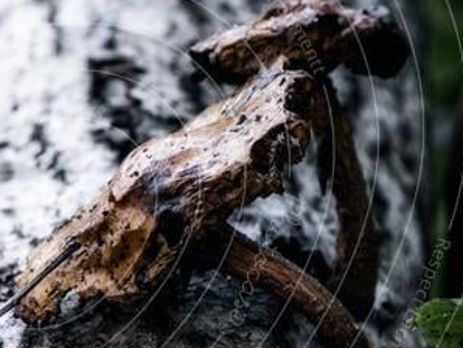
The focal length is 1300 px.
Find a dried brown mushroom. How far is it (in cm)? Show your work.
Pixel: (235, 176)
Endpoints: (30, 322), (393, 27)
Apparent span = sqrt((393 - 30)^2 + (322 - 27)^2) = 468 px
True span ≈ 8.2 cm
Distance = focal length * true span / apparent span = 1300 * 8.2 / 468 = 22.8 cm
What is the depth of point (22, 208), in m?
0.274
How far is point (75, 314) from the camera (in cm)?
24.1
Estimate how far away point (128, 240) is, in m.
0.221
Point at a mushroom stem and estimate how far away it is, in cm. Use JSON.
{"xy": [302, 297], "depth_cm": 23.8}
